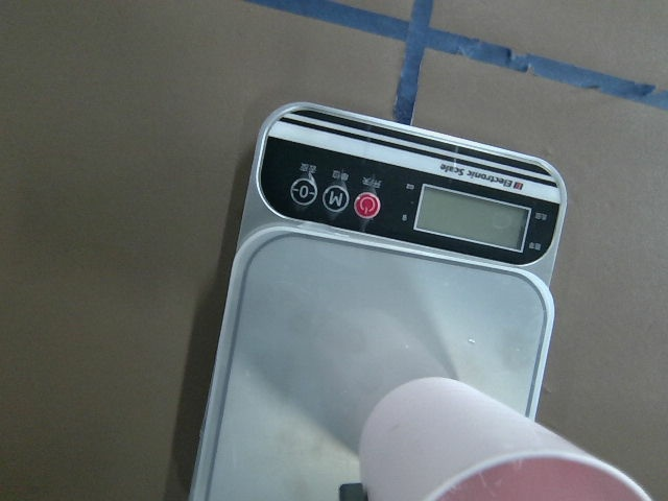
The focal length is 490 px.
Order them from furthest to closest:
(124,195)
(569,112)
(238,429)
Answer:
1. (569,112)
2. (124,195)
3. (238,429)

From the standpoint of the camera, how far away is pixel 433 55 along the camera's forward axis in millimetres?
239

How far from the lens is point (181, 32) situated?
22.2 centimetres

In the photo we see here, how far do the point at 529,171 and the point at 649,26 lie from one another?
0.371 feet

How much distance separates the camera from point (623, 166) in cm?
25.7

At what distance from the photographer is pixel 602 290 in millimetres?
261

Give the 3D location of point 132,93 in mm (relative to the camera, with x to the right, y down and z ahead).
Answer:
(-92, -73, 221)

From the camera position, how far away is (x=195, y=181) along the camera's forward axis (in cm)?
22.7

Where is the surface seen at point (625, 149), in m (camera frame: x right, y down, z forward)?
(0.154, -0.055, 0.257)

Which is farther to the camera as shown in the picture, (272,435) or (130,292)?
(130,292)

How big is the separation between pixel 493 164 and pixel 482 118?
0.109ft

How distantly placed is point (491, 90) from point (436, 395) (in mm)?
155

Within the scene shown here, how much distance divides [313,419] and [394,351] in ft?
0.15

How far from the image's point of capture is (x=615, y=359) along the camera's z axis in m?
0.27

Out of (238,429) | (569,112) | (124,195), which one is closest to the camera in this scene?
(238,429)

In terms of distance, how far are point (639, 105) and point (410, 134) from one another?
0.14 m

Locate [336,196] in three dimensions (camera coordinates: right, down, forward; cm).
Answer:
(0.1, -2.5, 21.6)

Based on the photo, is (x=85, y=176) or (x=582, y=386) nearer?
(x=85, y=176)

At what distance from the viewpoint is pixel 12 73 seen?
21.3 centimetres

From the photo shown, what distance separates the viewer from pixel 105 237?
8.78 inches

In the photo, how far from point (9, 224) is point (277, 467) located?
160 millimetres

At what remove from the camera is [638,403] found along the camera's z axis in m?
0.27

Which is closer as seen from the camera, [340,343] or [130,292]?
[340,343]
